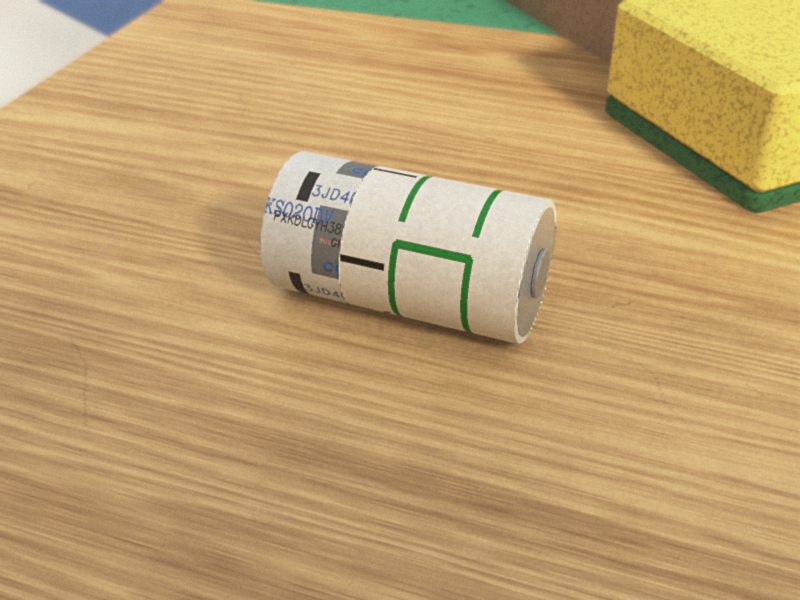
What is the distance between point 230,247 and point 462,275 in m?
0.076

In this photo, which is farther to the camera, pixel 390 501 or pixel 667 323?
pixel 667 323

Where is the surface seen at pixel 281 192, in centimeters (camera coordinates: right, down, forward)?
(-2.7, -2.4, 25.0)

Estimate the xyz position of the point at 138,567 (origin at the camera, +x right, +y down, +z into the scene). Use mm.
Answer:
(-47, 48, 199)

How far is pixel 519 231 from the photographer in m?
0.235

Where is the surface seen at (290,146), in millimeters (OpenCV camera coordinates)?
(-33, -46, 332)

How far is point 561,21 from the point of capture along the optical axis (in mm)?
403

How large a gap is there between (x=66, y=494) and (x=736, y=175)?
193 millimetres

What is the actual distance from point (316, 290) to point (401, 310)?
2.1 cm

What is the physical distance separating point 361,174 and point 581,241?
0.070 metres

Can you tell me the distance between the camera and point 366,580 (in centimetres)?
19.7

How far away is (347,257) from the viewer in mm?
245

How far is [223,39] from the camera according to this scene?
40.0 cm

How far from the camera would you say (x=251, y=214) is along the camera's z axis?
300 mm

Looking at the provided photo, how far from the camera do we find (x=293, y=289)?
26.2 cm

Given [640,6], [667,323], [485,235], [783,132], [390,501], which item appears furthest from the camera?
[640,6]

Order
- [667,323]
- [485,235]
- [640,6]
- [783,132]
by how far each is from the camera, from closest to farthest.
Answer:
[485,235]
[667,323]
[783,132]
[640,6]

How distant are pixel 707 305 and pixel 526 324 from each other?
0.161 feet

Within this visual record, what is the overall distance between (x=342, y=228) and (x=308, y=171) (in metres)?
0.017

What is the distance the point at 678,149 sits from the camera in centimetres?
32.2

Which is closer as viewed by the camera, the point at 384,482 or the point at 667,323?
the point at 384,482

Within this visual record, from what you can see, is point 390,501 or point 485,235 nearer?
point 390,501

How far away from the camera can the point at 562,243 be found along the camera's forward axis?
289 mm
